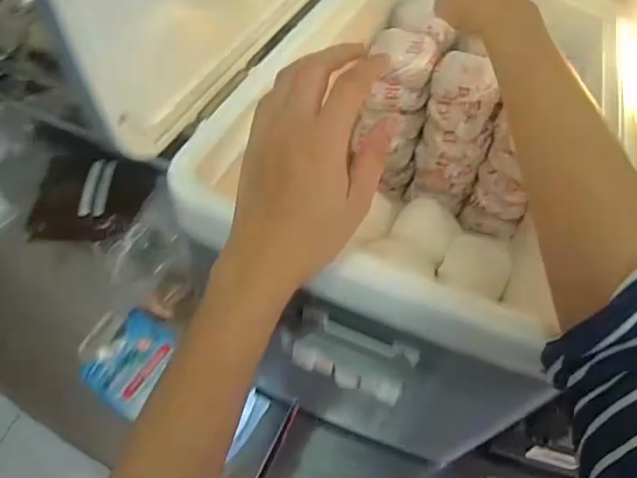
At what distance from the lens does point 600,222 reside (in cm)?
25.6

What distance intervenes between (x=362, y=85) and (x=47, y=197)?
2.005 ft

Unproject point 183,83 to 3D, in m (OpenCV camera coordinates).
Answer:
(-0.096, -0.107, 0.361)

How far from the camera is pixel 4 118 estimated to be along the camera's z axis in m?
0.833

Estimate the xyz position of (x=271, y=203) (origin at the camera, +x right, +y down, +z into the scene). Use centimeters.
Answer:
(-2.4, -1.8, 28.0)

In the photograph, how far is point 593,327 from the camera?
22.6 cm

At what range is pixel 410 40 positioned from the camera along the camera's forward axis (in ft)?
1.892

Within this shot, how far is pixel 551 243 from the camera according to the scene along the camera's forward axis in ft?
0.880

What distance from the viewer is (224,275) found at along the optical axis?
0.925 feet

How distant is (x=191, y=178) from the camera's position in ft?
1.135

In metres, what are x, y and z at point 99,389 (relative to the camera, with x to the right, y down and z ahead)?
(-0.254, 0.183, 0.581)

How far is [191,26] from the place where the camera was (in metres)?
0.351

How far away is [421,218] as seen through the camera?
0.601m
